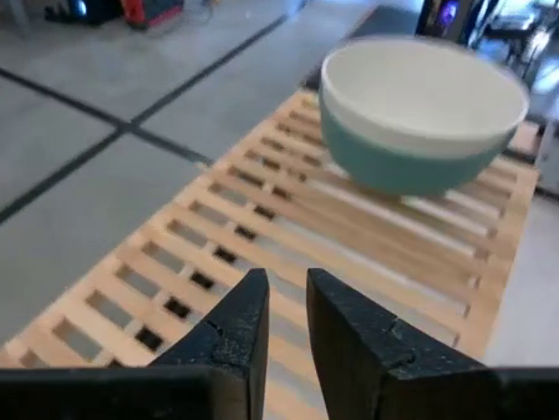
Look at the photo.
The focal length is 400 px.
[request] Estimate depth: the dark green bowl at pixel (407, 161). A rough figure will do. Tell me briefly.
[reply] Somewhere near 11 inches.
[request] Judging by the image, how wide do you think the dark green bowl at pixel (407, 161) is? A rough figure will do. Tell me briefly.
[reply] Somewhere near 5 inches.
